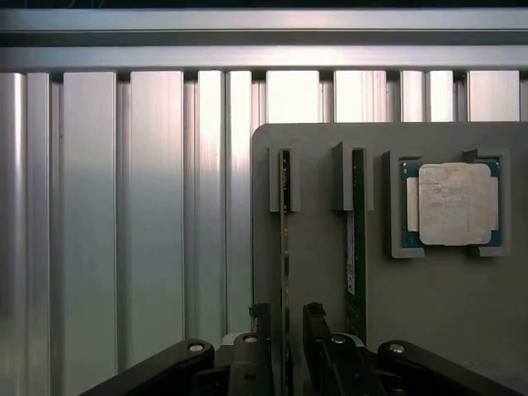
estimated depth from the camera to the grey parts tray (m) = 0.182
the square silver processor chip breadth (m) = 0.041
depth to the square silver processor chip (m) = 0.169
